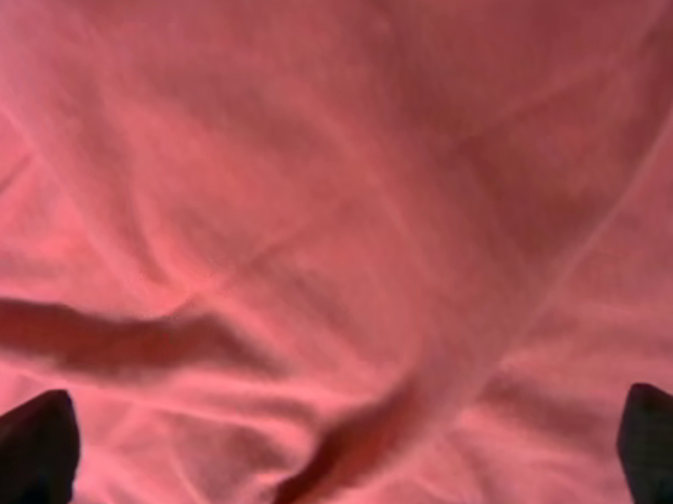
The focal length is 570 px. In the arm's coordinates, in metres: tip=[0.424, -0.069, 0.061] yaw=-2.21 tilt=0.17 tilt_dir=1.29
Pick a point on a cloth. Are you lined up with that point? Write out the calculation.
Cloth: at (332, 182)
Where the gripper would land: (385, 232)
Gap right in the picture ≈ -0.015 m
Gap up in the picture ≈ 0.014 m
Picture right, in the arm's axes = (cos(yaw), sin(yaw)) = (cos(-2.21), sin(-2.21)) = (-0.597, -0.803)
Picture up, in the arm's axes = (-sin(yaw), cos(yaw)) = (0.803, -0.597)
Move = gap right × picture right + gap up × picture up = -0.015 × (-0.597, -0.803) + 0.014 × (0.803, -0.597) = (0.020, 0.004) m
Goal = tip + move = (0.424, -0.069) + (0.020, 0.004) = (0.444, -0.065) m
Distance to move = √(0.020² + 0.004²) = 0.02040 m
Lined up (within 0.02 m)? 0.02040 ≥ 0.02, so no
